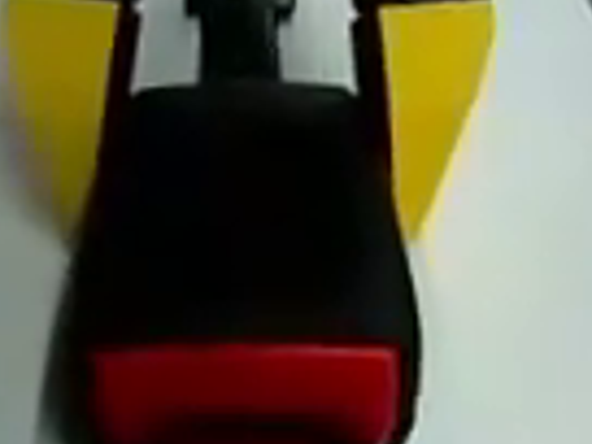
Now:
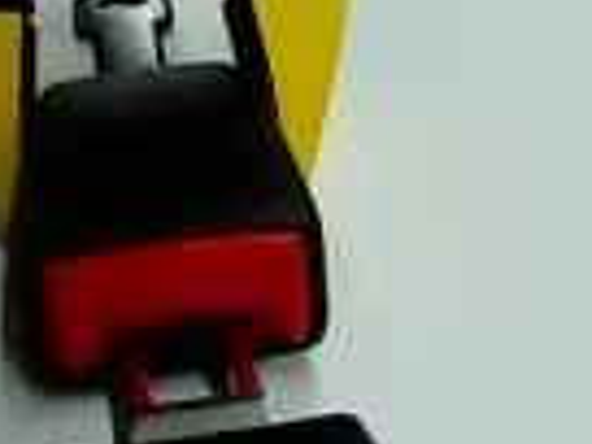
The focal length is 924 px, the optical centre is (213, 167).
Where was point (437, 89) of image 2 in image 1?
out of view
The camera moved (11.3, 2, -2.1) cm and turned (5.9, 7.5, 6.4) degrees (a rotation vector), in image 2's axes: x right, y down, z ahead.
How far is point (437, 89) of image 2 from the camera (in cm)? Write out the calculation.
Same point in image 1: out of view, so can't triangulate
Depth by eye ≈ 23.1 cm
